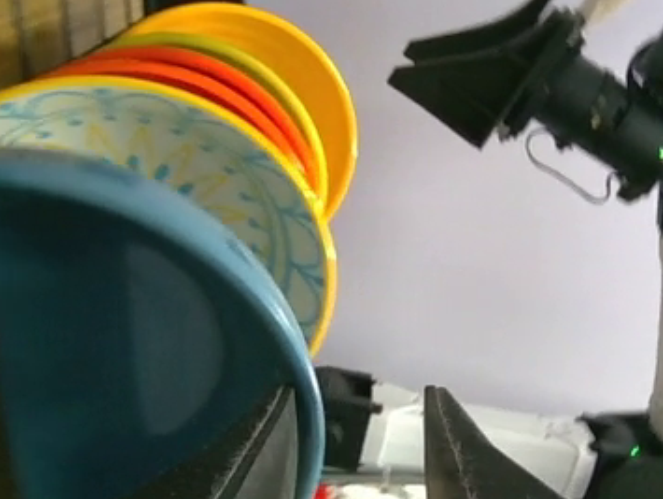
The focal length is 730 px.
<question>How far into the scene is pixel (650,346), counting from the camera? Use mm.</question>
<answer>900 millimetres</answer>
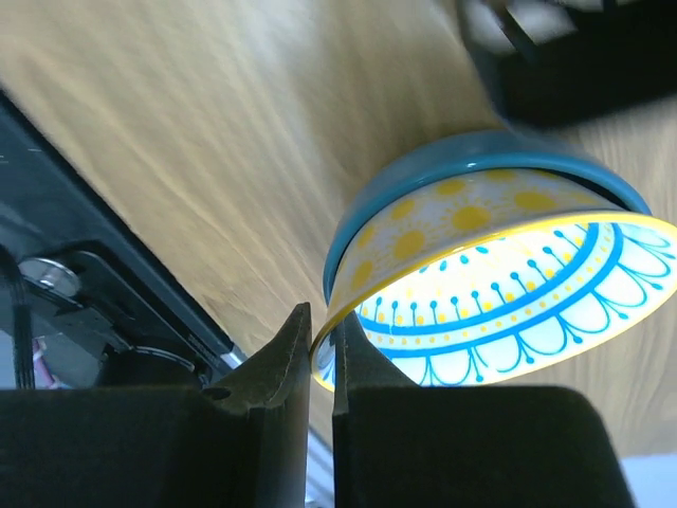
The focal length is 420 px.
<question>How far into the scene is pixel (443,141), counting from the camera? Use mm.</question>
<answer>138 millimetres</answer>
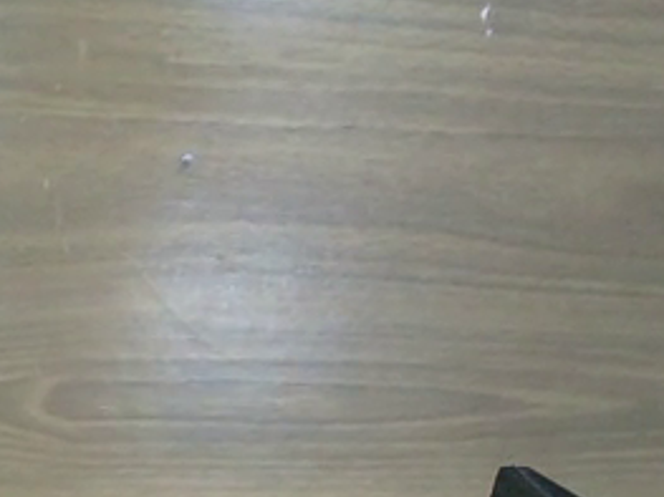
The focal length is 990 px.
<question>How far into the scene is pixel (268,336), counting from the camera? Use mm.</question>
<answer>310 millimetres</answer>
